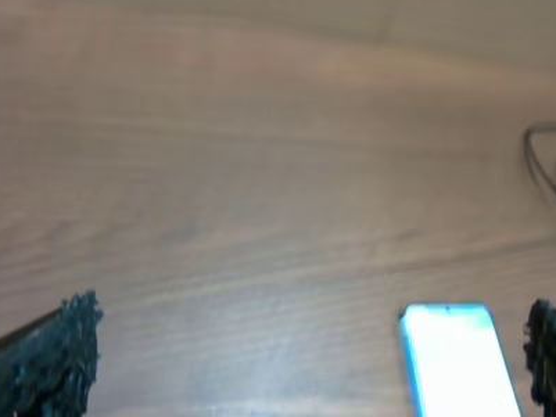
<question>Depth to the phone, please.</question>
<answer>31.4cm</answer>
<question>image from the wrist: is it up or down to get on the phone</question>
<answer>down</answer>
